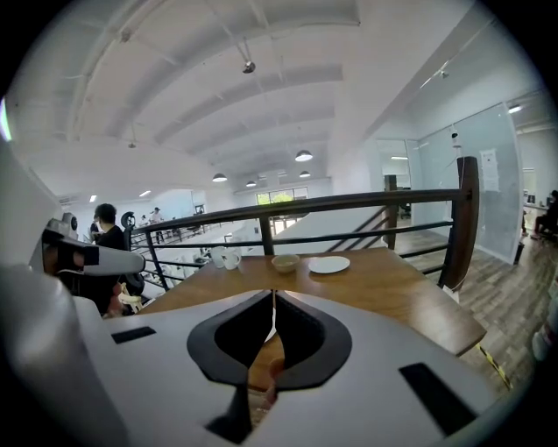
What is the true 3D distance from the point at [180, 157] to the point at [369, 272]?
519.7 cm.
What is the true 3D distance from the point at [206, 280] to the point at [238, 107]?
366.2 cm.
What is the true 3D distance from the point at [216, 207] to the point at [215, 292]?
511.8 cm.
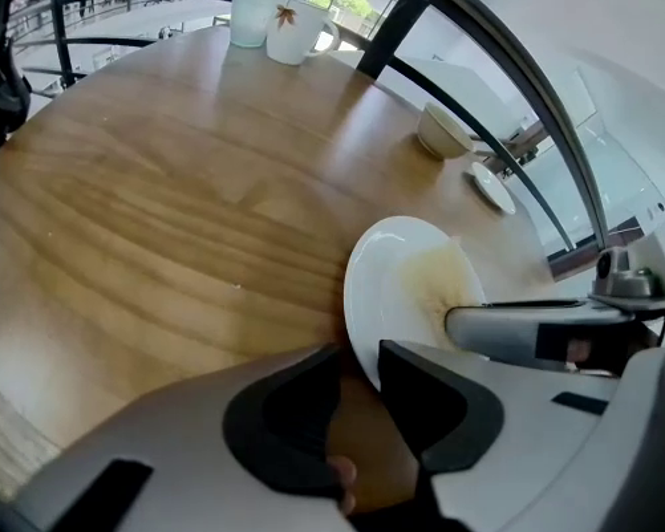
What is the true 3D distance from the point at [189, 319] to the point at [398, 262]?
13.9 cm.
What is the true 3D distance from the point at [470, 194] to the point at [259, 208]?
32.6 cm.
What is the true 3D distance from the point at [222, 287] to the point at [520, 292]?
38.1 cm.
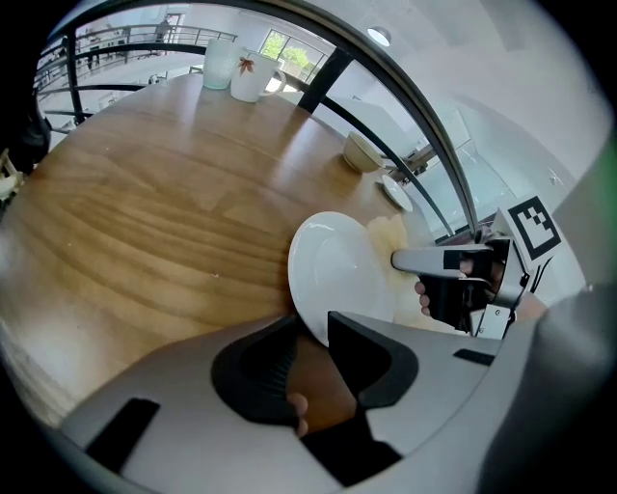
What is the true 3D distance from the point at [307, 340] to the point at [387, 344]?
7.2 cm.
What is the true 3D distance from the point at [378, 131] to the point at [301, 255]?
219.0 cm.
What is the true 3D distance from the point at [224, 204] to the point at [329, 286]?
12.1 cm.
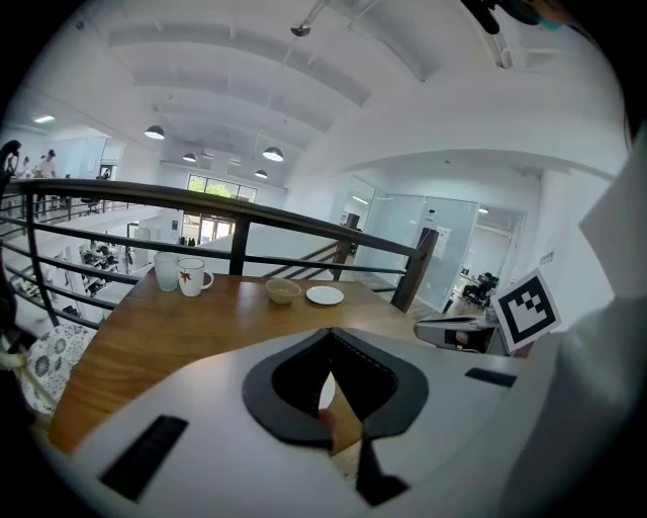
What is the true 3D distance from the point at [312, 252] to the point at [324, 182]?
213.1 cm.
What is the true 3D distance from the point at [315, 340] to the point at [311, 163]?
451.0 cm.
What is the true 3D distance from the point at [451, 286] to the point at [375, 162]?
304.2 cm.
